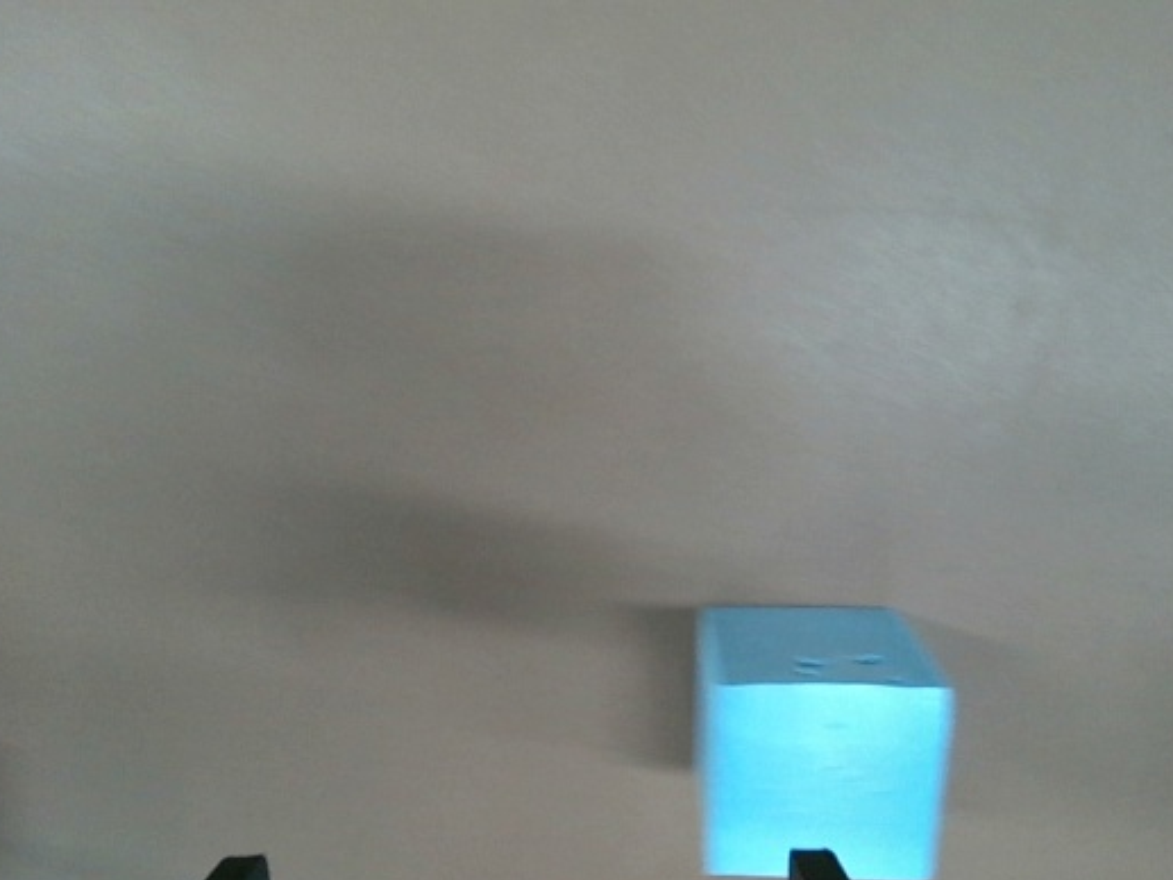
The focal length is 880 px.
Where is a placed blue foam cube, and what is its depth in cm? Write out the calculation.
Location: (826, 704)
Endpoints: (699, 745), (949, 745)
Size in the image = 949 - 699 = 250 px
Actual size ~ 6.6 cm
Distance from the camera = focal length * actual size / size in the image = 880 * 6.6 / 250 = 23.2 cm
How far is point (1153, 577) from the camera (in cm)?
27.0
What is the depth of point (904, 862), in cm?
24.1
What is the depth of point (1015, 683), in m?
0.283
